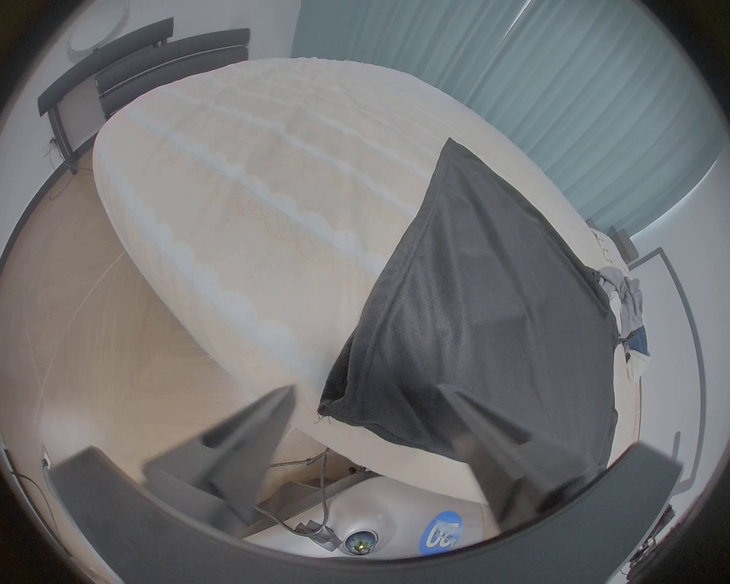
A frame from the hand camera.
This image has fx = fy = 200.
nearest pick (the spot at (x=340, y=155), the spot at (x=467, y=299)): spot at (x=467, y=299)
deeper of the spot at (x=483, y=257) and the spot at (x=253, y=332): spot at (x=483, y=257)
distant one of the spot at (x=229, y=324), the spot at (x=256, y=151): spot at (x=256, y=151)
the spot at (x=376, y=283) depth value (centimeters): 12.9
